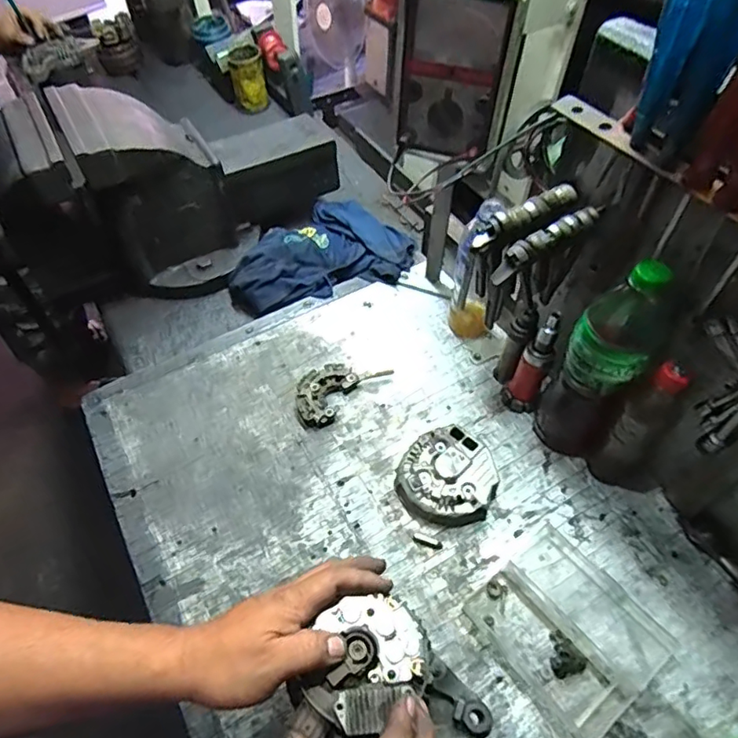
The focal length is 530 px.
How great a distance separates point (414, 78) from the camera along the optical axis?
0.592 meters

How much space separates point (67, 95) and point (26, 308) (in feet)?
2.338

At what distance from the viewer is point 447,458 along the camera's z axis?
631mm

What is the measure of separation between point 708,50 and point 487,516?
0.466 m

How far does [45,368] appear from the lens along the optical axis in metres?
1.477

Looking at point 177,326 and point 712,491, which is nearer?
point 712,491

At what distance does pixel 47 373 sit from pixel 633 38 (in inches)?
62.67

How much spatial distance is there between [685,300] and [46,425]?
167.1 centimetres

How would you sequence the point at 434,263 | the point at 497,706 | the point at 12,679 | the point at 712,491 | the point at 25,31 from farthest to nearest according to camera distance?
1. the point at 25,31
2. the point at 434,263
3. the point at 712,491
4. the point at 497,706
5. the point at 12,679

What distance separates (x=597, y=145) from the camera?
0.527m

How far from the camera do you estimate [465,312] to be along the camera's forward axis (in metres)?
0.813

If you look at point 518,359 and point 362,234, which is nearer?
point 518,359

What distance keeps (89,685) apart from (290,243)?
68.0cm

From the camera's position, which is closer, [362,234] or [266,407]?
[266,407]

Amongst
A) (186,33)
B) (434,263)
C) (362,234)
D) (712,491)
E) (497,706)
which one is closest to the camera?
(497,706)

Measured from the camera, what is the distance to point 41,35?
3.392 ft

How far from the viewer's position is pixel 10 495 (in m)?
1.516

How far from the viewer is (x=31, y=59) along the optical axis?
3.460ft

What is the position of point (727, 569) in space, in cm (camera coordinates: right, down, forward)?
(38.6, 21.7, 59.0)

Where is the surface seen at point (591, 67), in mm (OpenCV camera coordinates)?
(196, -266, 494)

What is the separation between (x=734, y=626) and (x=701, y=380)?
10.20 inches

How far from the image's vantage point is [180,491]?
2.106ft

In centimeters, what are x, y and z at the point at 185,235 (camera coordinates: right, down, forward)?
(-29.3, -21.3, 84.0)
